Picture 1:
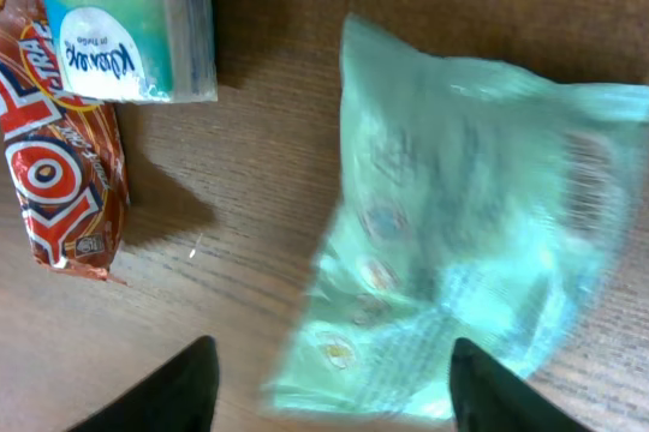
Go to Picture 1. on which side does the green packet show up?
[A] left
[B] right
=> [B] right
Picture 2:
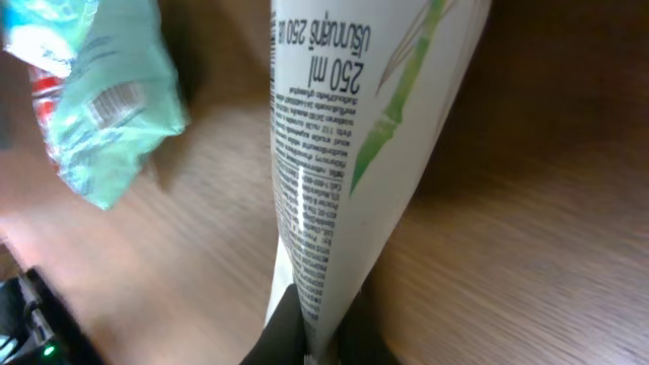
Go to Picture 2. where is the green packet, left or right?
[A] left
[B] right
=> [A] left
